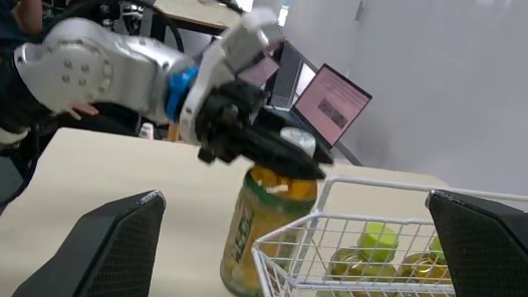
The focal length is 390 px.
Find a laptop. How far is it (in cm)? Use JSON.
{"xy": [330, 103], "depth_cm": 117.3}
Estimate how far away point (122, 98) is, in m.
0.312
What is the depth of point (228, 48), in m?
0.272
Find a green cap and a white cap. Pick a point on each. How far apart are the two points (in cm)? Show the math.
Green cap: at (379, 240), depth ≈ 30.4 cm
White cap: at (297, 136), depth ≈ 30.9 cm
Gap across the image ≈ 10.3 cm
Depth gap = 30.9 - 30.4 = 0.5 cm
Total distance = sqrt(gap across the image^2 + depth gap^2) = sqrt(10.3^2 + 0.5^2) = 10.3 cm
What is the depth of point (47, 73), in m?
0.292
